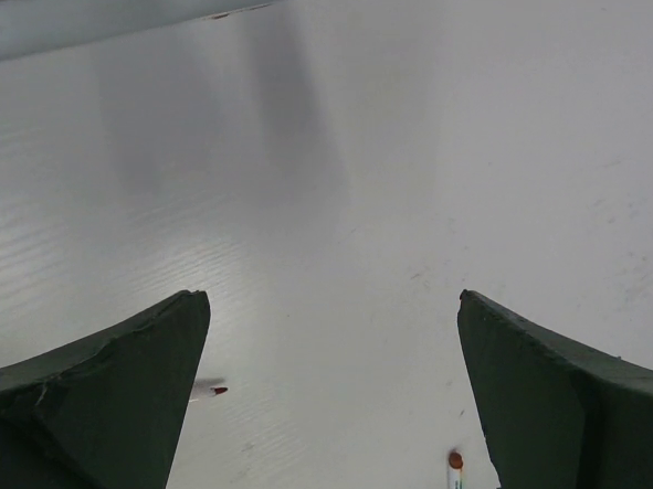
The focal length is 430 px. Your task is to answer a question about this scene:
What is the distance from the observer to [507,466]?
105mm

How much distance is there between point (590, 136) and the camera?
288 mm

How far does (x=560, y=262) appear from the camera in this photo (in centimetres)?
31.7

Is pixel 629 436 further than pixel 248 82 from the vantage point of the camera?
No

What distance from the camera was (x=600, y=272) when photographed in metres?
0.341

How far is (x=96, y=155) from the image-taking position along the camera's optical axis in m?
0.175

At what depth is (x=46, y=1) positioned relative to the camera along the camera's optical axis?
163 millimetres

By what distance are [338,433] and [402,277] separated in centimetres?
11.1

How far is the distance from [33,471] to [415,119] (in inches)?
8.42

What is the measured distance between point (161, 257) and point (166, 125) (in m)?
0.059

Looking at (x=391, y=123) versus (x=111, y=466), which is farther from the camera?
(x=391, y=123)

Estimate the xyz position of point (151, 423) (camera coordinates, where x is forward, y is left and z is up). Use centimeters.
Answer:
(10.6, 4.3, -4.4)

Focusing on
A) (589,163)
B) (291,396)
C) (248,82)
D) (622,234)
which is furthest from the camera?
(622,234)

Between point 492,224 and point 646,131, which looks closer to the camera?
point 492,224

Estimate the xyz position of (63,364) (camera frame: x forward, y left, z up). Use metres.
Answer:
(0.081, 0.050, -0.023)

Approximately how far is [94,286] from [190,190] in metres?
0.060

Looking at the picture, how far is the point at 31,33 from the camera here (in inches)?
6.43

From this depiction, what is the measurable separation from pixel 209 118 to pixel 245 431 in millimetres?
173

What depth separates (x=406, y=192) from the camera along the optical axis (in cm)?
24.2

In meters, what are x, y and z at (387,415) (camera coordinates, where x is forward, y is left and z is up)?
(0.292, -0.041, -0.116)

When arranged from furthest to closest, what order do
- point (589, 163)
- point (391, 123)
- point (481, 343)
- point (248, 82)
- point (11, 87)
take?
point (589, 163)
point (391, 123)
point (248, 82)
point (11, 87)
point (481, 343)

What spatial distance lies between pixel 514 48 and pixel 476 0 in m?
0.037

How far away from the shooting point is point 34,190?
17.0cm
